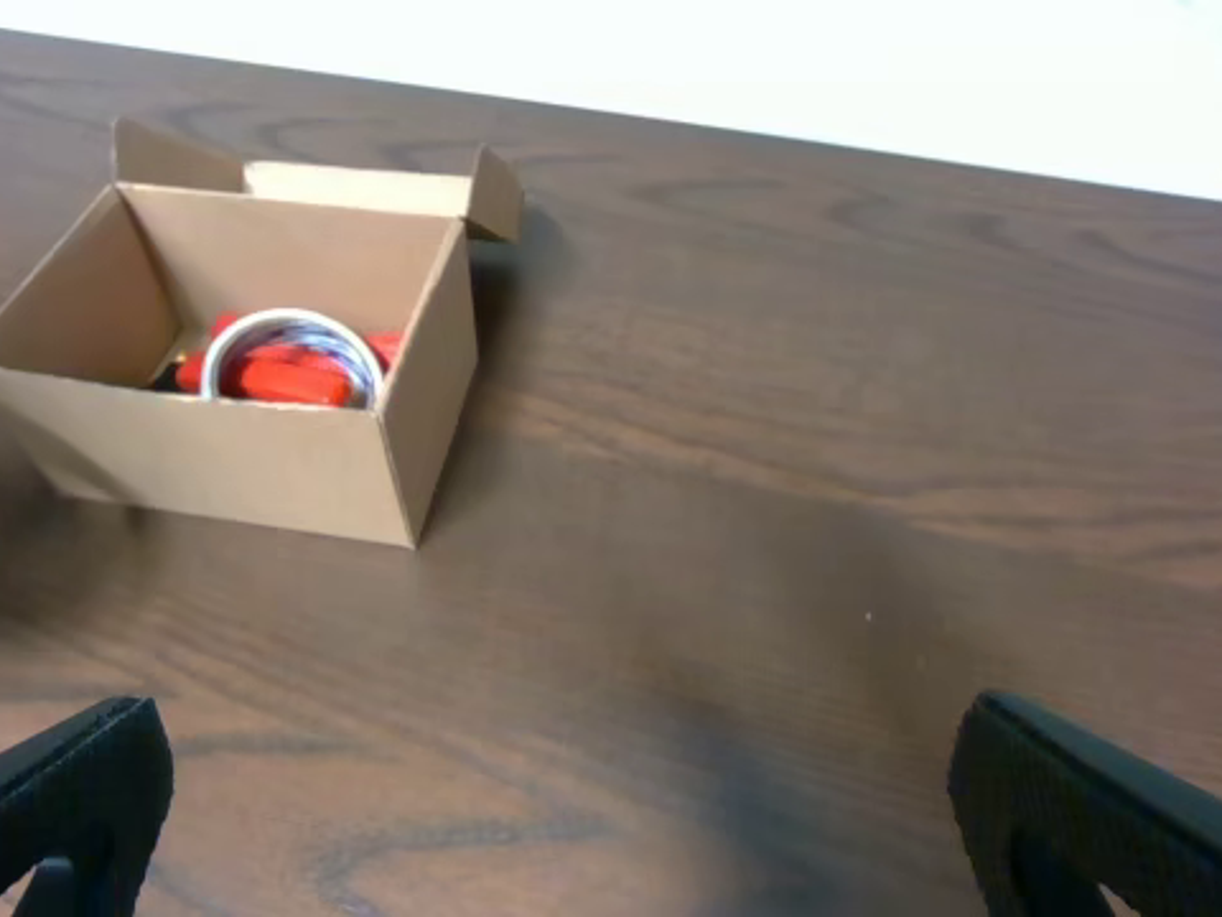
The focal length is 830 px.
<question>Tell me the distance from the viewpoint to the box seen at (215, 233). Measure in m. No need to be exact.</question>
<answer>about 0.44 m</answer>
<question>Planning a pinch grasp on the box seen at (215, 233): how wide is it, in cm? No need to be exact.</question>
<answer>about 22 cm</answer>
